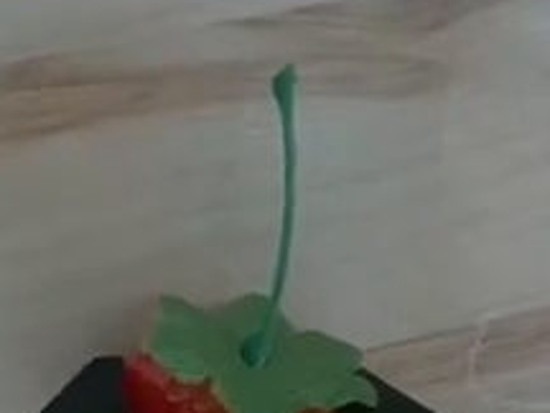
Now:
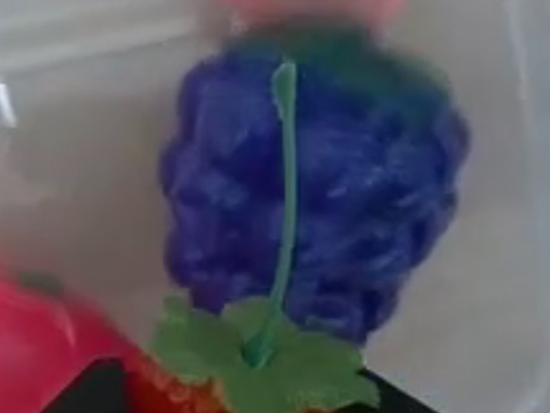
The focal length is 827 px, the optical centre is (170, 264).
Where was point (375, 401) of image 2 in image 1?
on the gripper
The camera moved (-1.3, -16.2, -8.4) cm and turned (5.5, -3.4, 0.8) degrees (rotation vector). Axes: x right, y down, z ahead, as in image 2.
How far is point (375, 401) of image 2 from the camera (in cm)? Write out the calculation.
In image 1: it moves with the camera, so can't triangulate
Estimated depth ≈ 9.2 cm
